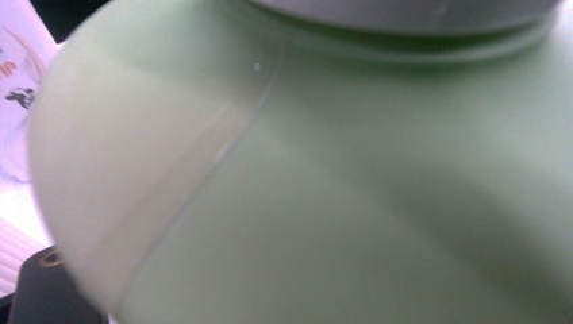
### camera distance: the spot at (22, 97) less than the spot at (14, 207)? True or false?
True.

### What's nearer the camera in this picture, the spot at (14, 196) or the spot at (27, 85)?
spot at (27, 85)

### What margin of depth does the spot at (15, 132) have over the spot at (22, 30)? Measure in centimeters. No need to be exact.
4

